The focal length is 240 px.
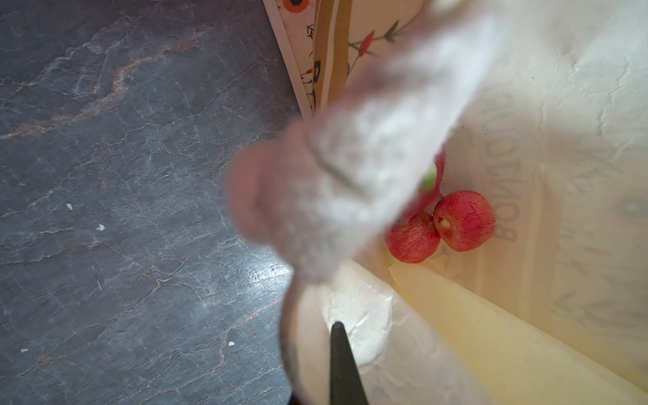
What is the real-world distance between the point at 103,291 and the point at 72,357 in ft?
0.25

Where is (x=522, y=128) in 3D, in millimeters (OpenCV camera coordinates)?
(178, -63, 216)

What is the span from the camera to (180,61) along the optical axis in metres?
0.22

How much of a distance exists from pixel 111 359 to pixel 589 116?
1.614ft

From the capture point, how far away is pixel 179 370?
0.29 metres

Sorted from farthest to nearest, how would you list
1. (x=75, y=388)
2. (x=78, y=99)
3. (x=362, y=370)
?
1. (x=75, y=388)
2. (x=78, y=99)
3. (x=362, y=370)

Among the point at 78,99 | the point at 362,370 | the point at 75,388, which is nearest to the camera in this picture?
the point at 362,370

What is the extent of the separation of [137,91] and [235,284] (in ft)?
0.67

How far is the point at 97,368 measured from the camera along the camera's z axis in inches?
10.45

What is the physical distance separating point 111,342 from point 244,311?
0.443ft

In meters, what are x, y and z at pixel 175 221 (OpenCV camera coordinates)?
(-0.152, 0.018, 0.253)

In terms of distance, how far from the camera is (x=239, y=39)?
0.760 feet

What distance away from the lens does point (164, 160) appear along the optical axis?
0.781 feet

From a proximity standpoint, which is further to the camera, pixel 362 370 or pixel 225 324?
pixel 225 324

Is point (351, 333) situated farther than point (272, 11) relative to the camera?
No

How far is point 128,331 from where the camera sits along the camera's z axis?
26.5cm

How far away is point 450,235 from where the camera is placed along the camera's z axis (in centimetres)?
25.1

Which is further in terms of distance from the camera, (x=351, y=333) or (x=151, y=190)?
(x=151, y=190)

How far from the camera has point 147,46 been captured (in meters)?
0.21

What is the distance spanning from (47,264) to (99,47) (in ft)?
0.63

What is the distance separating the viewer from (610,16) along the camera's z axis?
0.463 ft

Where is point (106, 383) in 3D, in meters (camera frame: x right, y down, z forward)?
(-0.238, 0.184, 0.271)

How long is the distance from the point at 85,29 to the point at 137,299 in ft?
0.78
